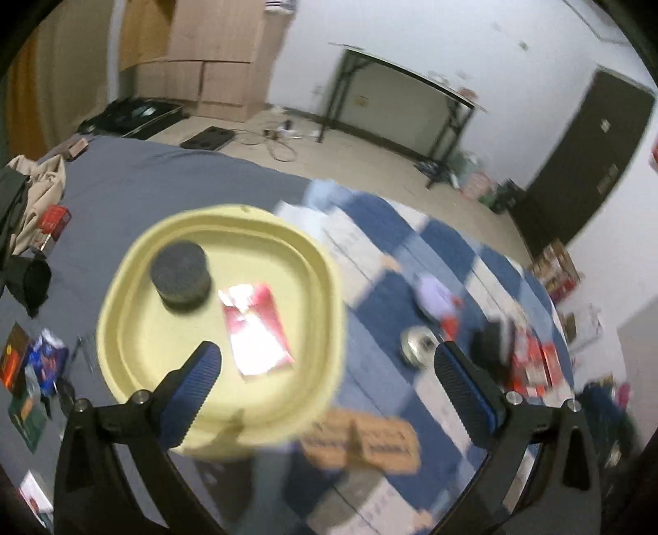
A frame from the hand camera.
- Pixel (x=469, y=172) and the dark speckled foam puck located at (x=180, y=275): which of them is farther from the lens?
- Pixel (x=469, y=172)
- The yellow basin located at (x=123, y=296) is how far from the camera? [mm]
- 214mm
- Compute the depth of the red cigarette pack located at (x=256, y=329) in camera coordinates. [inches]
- 9.7in
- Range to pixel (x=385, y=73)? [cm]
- 139.5cm
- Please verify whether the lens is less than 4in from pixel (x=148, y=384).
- No
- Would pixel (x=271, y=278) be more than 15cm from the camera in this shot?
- Yes
